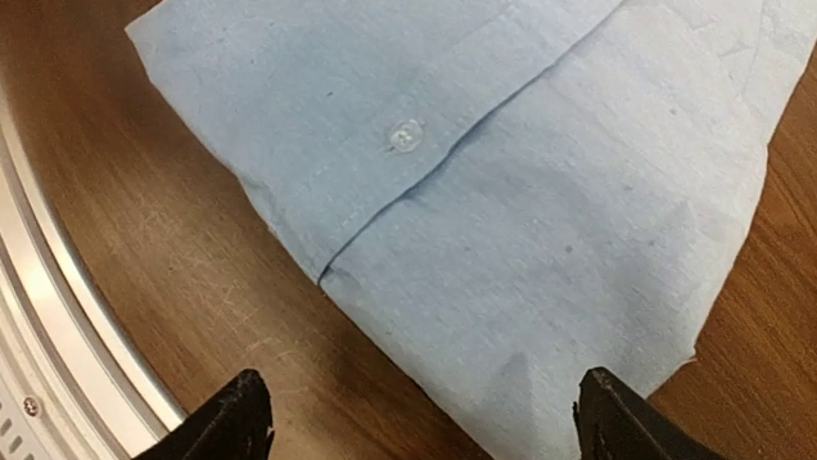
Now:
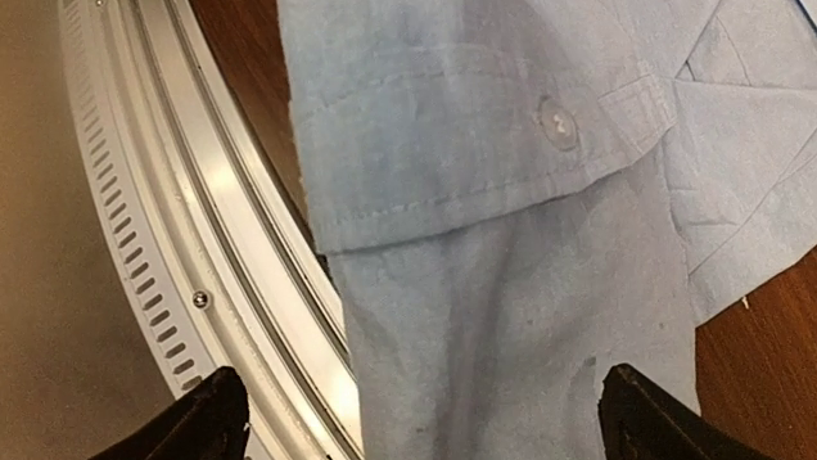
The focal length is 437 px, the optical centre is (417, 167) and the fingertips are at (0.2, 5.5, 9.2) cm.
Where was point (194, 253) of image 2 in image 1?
[20, 357]
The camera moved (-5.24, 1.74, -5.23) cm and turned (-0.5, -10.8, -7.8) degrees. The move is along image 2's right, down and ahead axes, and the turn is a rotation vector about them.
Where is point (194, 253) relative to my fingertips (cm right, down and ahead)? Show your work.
In image 1: (20, 357)
Lens distortion: too large to triangulate
Depth: about 23.2 cm
Right of the camera: about -13.2 cm
Down from the camera: about 5.1 cm
Offset = (right, down, depth) - fingertips = (-13.2, 5.1, 23.2) - (0.2, 5.5, 9.2) = (-13.4, -0.4, 14.0) cm
Between the fingers? no
